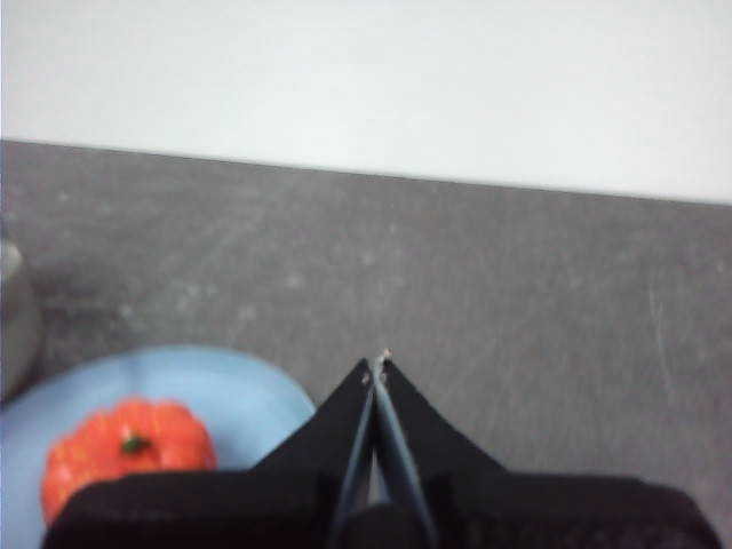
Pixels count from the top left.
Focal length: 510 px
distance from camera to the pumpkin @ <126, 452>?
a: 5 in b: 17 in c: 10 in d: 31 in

c

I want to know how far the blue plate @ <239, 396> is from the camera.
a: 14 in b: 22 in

a

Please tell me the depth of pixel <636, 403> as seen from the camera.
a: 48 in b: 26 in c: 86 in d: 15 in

d

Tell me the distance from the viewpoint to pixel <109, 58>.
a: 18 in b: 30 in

b

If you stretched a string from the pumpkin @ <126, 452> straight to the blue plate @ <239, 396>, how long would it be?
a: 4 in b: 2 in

a

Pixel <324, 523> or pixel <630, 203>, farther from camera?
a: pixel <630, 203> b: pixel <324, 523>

a

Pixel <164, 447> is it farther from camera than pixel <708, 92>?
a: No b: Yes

a

